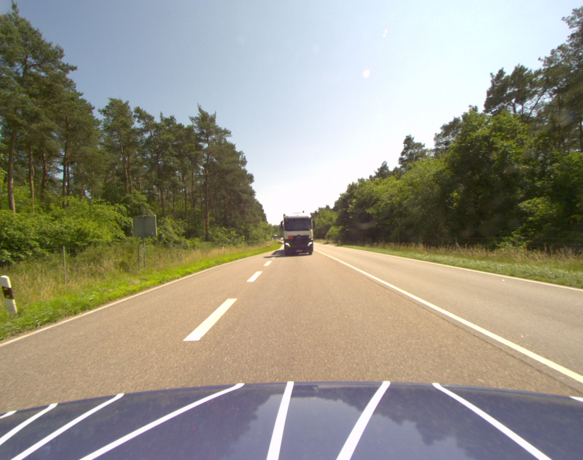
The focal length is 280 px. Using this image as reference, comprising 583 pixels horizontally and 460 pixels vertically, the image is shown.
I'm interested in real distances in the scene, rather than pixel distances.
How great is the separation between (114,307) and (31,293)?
7.62 ft

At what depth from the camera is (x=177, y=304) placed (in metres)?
7.61

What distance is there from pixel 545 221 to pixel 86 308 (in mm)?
24733

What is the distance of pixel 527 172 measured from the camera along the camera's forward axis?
74.2ft

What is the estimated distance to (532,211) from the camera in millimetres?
19265

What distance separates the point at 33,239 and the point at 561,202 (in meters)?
35.0

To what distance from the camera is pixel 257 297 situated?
7.99 metres

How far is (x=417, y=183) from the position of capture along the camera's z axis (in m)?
30.7

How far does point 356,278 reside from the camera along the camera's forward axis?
10622 mm

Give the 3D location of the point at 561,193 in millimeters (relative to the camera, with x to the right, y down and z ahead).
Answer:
(18094, -2443, 19155)

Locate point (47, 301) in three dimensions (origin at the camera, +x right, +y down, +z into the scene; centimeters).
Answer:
(-684, 200, 789)

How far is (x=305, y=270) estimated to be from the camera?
1350 cm

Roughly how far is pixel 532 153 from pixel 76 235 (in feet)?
121

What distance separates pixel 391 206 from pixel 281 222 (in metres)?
17.4

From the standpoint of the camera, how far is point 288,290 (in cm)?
879

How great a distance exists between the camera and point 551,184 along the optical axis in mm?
22261

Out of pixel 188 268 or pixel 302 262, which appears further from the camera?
pixel 302 262

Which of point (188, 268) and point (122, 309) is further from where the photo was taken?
point (188, 268)

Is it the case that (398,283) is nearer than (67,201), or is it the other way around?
(398,283)

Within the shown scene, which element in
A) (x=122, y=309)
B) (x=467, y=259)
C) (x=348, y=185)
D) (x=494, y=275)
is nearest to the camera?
(x=122, y=309)

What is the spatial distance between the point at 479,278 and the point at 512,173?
17256mm

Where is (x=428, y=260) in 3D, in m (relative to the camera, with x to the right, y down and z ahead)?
(7.32, 1.66, 15.11)

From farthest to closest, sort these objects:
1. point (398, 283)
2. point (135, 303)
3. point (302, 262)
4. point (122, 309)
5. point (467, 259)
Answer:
point (302, 262) > point (467, 259) > point (398, 283) > point (135, 303) > point (122, 309)
